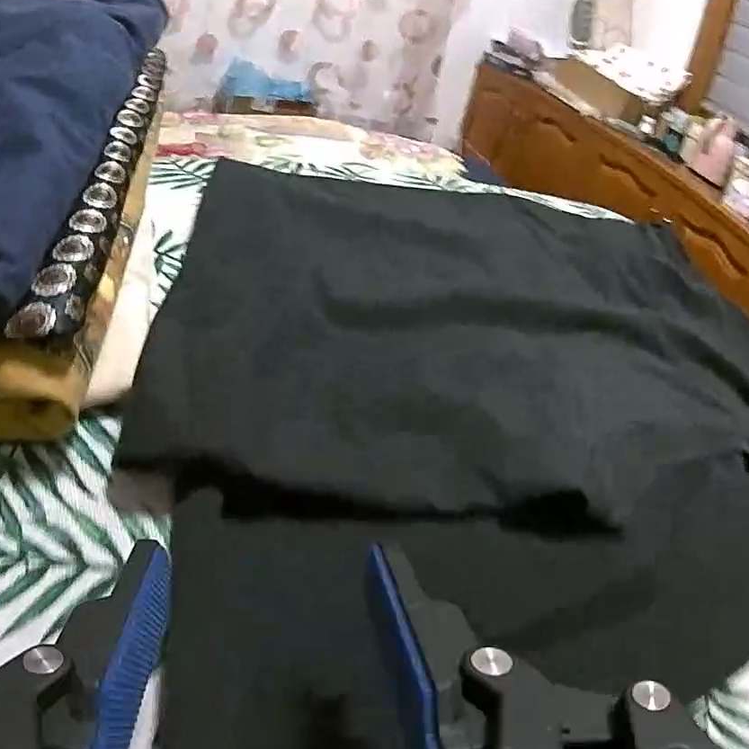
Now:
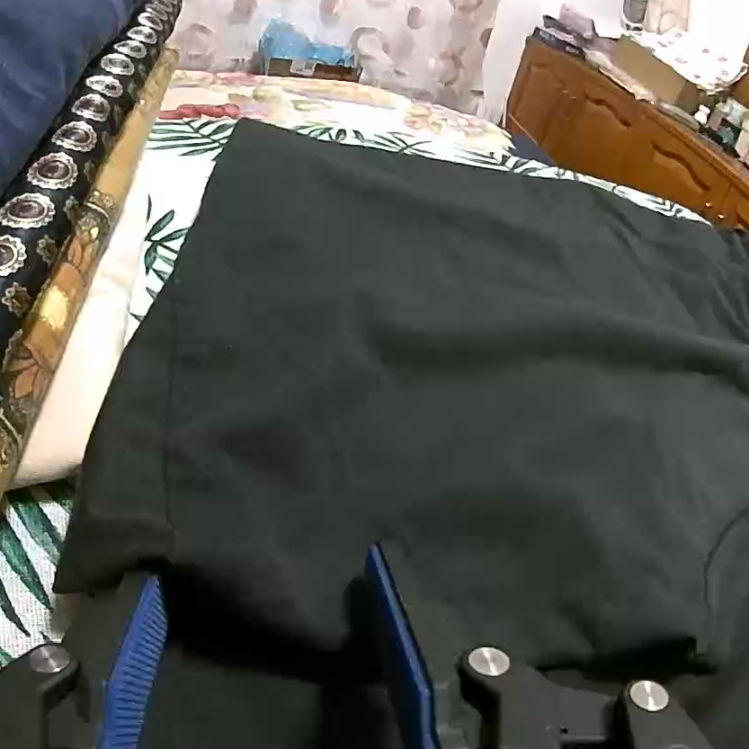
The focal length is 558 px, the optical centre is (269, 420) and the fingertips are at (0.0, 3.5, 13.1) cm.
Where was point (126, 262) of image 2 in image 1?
[144, 264]
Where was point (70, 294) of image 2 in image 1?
[114, 280]
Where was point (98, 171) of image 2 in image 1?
[125, 198]
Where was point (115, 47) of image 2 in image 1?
[126, 104]
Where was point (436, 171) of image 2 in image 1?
[378, 192]
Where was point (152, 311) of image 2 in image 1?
[166, 299]
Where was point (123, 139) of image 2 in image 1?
[136, 175]
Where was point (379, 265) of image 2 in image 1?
[334, 262]
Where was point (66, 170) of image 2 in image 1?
[108, 195]
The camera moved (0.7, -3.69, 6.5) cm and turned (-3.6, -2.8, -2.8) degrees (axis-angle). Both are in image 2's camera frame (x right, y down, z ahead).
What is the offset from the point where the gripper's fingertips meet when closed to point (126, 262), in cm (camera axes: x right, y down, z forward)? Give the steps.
Same point in image 1: (144, 264)
Lens distortion: small
Without the rotation = (144, 264) rotated by (3.6, 2.8, 2.8) degrees = (179, 222)
Disparity in x = 179 - 126 = 53 px
Pixels from centre = 179 - 269 = -90 px
Depth = (focal length * move right - pixels from centre * move ahead) / disparity = (558 * 0.7 - (-90) * 6.5) / 53 = (390.6 - (-585)) / 53 = 975.6 / 53 = 18.4 cm
Right of the camera ≈ -5.0 cm
Down from the camera ≈ -5.5 cm
From the fingertips = (right, down, depth) - fingertips = (-5.0, -5.5, 18.4) - (0.0, 3.5, 13.1) = (-5.0, -9.0, 5.3) cm
Would closing now pinch that exact spot? no
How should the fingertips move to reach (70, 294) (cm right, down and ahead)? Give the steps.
Same point in image 1: (114, 280)
Lens distortion: noticeable, but triangulation still works here
Without the rotation = (114, 280) rotated by (3.6, 2.8, 2.8) degrees = (148, 237)
Disparity in x = 148 - 70 = 78 px
Pixels from centre = 148 - 269 = -121 px
Depth = (focal length * move right - pixels from centre * move ahead) / disparity = (558 * 0.7 - (-121) * 6.5) / 78 = (390.6 - (-786.5)) / 78 = 1177.1 / 78 = 15.1 cm
Right of the camera ≈ -5.7 cm
Down from the camera ≈ -3.7 cm
From the fingertips = (right, down, depth) - fingertips = (-5.7, -3.7, 15.1) - (0.0, 3.5, 13.1) = (-5.7, -7.2, 2.0) cm
Would closing now pinch that exact spot? no
